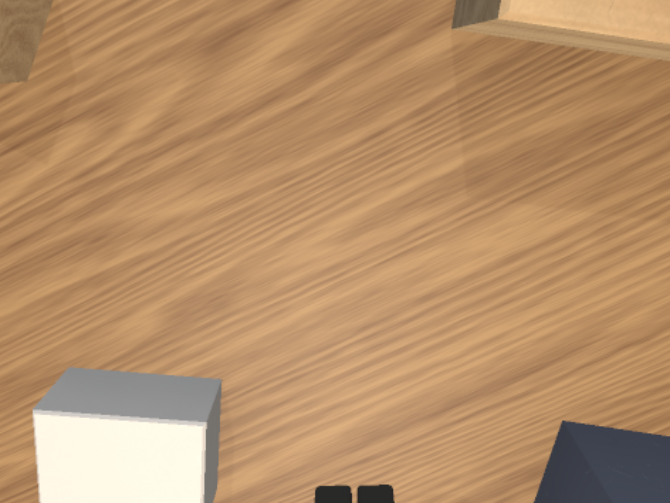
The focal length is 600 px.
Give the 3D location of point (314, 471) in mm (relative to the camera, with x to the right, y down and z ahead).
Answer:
(-6, 69, 188)

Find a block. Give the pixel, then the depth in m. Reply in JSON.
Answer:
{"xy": [128, 453], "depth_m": 0.159}

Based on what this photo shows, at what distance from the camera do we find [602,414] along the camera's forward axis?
18.2cm

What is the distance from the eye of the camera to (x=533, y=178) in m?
0.159

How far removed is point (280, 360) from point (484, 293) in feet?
0.204

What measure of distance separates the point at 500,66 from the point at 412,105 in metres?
0.024

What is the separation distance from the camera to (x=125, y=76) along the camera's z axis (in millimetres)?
152

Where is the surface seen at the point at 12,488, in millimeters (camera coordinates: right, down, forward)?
(-100, 74, 190)

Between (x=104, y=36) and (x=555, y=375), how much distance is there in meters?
0.154

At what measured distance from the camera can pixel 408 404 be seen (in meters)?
0.181

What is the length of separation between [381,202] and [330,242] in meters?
0.018

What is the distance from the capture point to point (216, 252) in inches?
6.54

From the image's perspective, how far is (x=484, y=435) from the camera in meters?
0.184

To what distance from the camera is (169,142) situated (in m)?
0.157

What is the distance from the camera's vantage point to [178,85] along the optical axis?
0.153m
